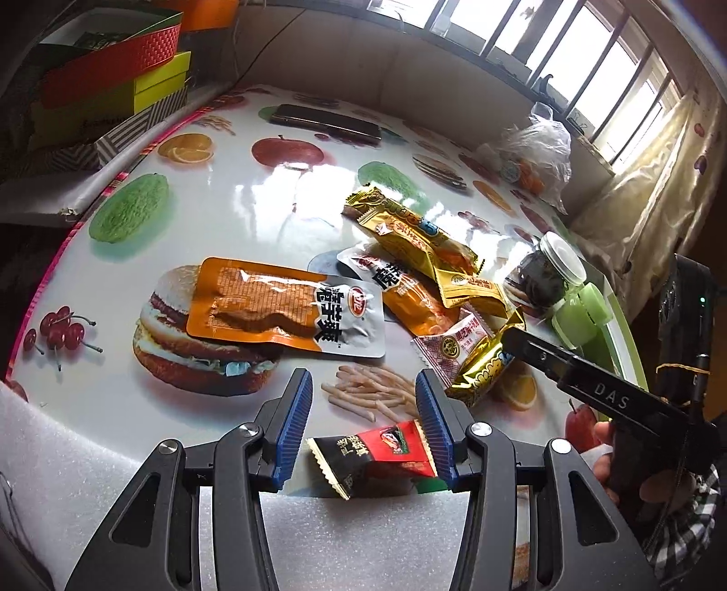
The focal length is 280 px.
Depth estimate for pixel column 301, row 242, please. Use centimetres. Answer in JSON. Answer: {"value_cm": 20}
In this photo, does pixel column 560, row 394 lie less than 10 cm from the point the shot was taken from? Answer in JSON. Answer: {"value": false}
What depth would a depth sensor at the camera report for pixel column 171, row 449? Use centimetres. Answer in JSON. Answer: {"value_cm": 6}
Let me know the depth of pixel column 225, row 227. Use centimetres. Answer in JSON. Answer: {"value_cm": 19}
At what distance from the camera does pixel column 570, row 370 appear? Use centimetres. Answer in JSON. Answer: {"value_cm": 11}
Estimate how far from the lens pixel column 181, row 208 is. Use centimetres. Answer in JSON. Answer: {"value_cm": 18}
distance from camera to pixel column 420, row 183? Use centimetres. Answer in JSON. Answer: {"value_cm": 32}
